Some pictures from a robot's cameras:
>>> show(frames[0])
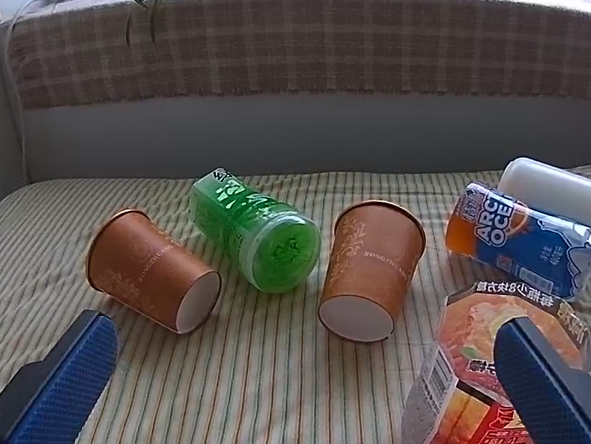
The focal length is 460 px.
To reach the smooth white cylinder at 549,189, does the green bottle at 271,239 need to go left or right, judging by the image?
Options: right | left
right

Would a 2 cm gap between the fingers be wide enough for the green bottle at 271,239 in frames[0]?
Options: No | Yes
No

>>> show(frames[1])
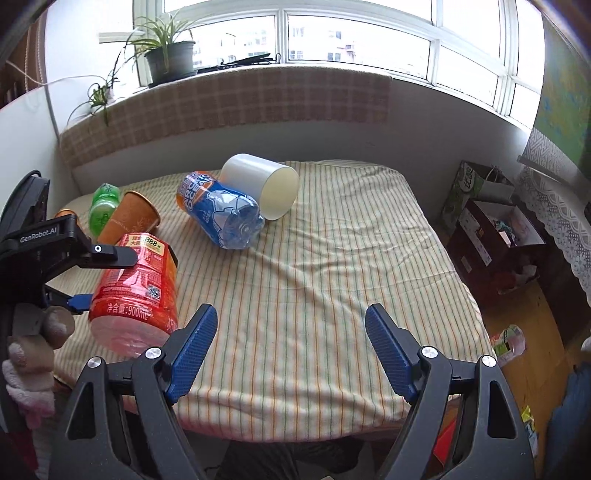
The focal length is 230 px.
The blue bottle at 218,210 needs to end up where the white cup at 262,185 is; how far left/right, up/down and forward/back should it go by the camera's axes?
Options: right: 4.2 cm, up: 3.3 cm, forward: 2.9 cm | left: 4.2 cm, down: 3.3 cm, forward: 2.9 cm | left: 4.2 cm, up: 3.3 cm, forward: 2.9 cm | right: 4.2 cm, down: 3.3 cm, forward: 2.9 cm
right: 4.2 cm, up: 3.3 cm, forward: 2.9 cm

